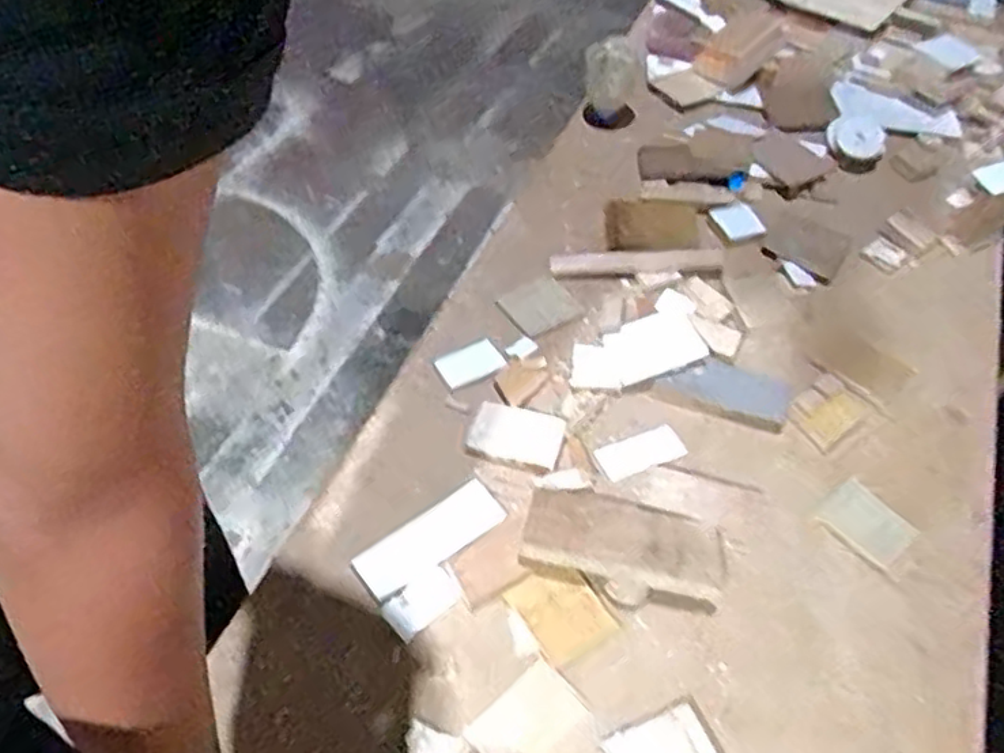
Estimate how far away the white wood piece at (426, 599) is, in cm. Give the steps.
Endpoints: (391, 628), (454, 575)
Real size: about 6.2 cm
Apparent size = sqrt((454 - 391)^2 + (628 - 575)^2) = 82 px
Focal length: about 780 px
Depth = focal length * real size / apparent size = 780 * 6.2 / 82 = 59.0 cm
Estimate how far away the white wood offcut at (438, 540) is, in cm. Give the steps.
Endpoints: (362, 584), (493, 497)
Real size: about 12.5 cm
Apparent size = sqrt((493 - 362)^2 + (584 - 497)^2) = 157 px
Depth = focal length * real size / apparent size = 780 * 12.5 / 157 = 62.1 cm
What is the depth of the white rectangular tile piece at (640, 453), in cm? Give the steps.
Endpoints: (598, 469), (680, 438)
Real size: about 7.6 cm
Apparent size = sqrt((680 - 598)^2 + (469 - 438)^2) = 88 px
Depth = focal length * real size / apparent size = 780 * 7.6 / 88 = 67.4 cm
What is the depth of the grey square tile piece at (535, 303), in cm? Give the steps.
Endpoints: (509, 320), (570, 292)
Real size: about 6.9 cm
Apparent size = sqrt((570 - 509)^2 + (320 - 292)^2) = 67 px
Depth = focal length * real size / apparent size = 780 * 6.9 / 67 = 80.3 cm
